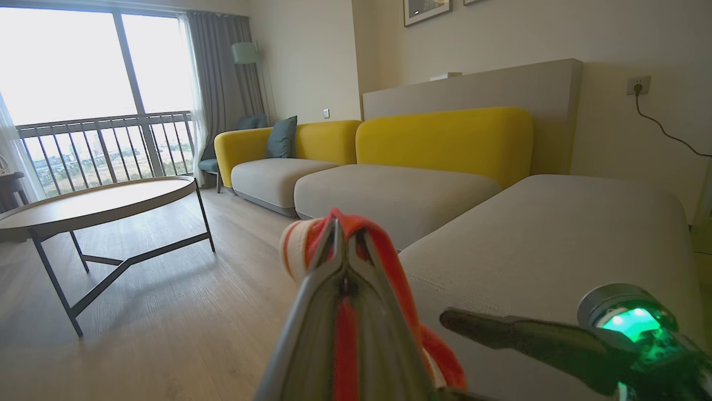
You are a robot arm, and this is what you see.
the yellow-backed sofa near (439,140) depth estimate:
1516 millimetres
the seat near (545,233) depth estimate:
655 millimetres
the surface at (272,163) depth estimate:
2295 millimetres
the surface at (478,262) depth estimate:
577 millimetres
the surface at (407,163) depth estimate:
1714 millimetres
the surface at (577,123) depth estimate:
1472 millimetres
